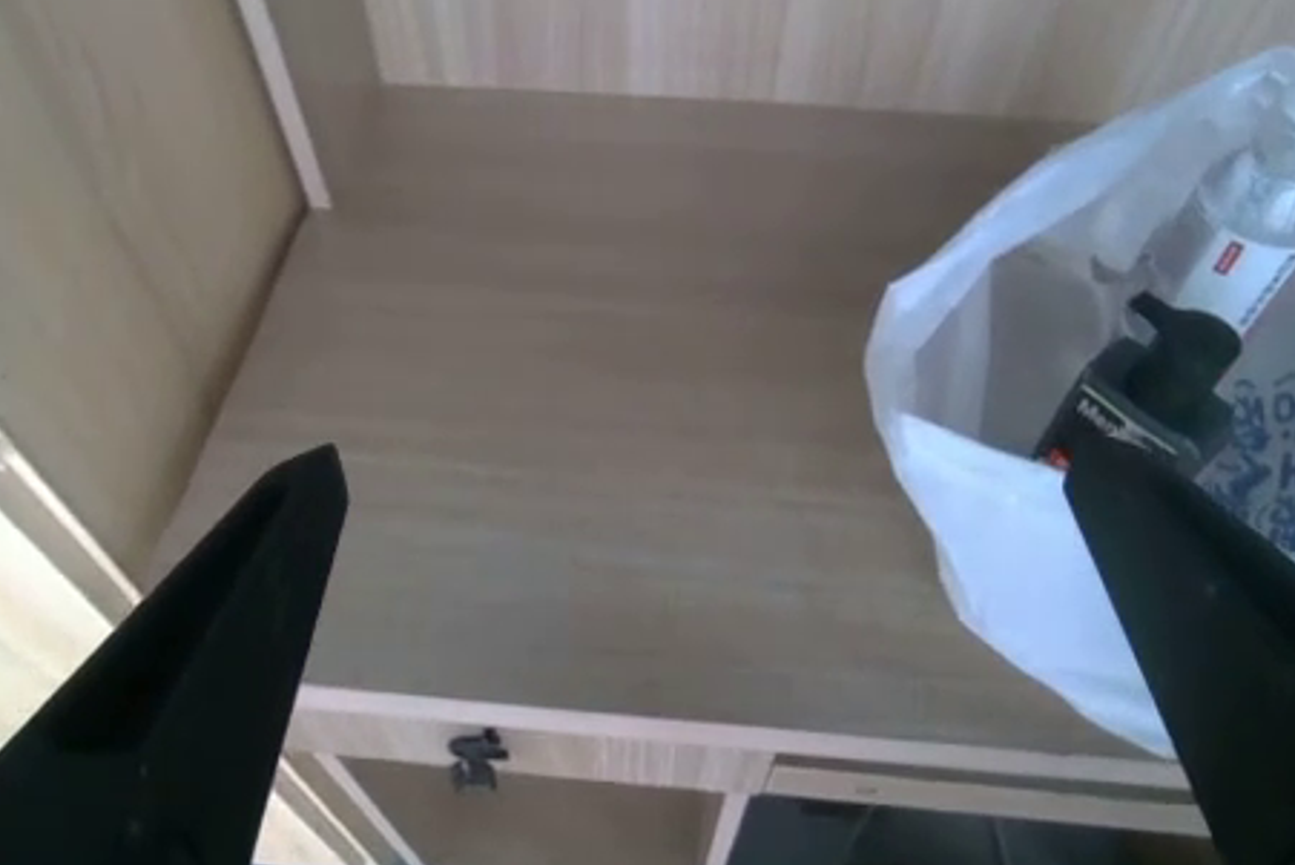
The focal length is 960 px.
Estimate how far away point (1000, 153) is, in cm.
66.1
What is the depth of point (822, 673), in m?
0.442
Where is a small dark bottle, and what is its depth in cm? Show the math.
Position in the image: (1141, 398)
Edges: (1091, 366), (1221, 444)
Span in the image = √((1221 − 1091)² + (444 − 366)²) = 152 px
True span ≈ 6.1 cm
Depth = focal length × true span ÷ span in the image = 960 × 6.1 ÷ 152 = 38.5 cm
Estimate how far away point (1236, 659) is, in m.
0.095
